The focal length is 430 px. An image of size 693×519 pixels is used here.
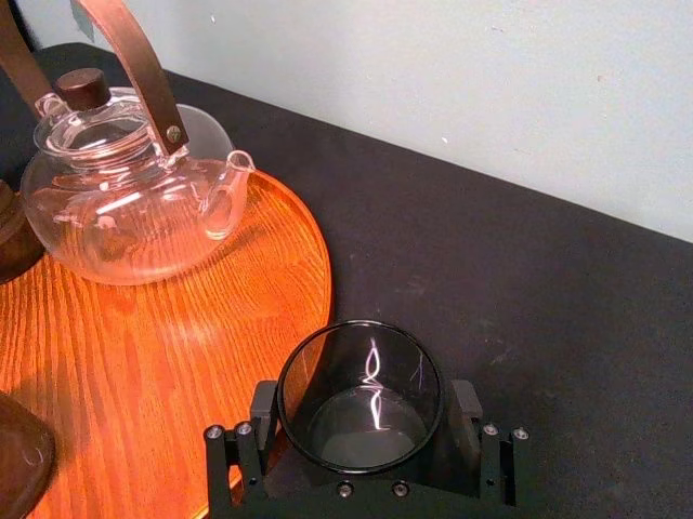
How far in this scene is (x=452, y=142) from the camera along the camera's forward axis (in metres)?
0.367

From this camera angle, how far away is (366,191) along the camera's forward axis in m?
0.355

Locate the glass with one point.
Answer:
[360, 378]

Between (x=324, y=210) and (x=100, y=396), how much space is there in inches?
7.84

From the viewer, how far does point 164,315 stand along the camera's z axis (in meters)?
0.275

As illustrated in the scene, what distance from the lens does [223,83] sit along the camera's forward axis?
20.68 inches

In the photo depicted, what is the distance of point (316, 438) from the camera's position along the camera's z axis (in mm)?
196

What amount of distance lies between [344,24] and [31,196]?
0.272 meters

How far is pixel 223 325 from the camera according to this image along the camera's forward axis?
26.5cm

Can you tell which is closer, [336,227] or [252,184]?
[336,227]

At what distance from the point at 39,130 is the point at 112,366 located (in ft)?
0.521

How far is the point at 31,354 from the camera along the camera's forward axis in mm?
263

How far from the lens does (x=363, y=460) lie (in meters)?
0.189

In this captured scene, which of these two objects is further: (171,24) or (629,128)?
(171,24)

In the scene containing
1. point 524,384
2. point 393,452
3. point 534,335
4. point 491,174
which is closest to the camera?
point 393,452

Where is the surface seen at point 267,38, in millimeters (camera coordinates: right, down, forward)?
(-82, -231, 429)

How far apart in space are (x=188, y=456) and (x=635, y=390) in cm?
22.9

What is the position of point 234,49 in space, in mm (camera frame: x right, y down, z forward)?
(-128, -243, 473)
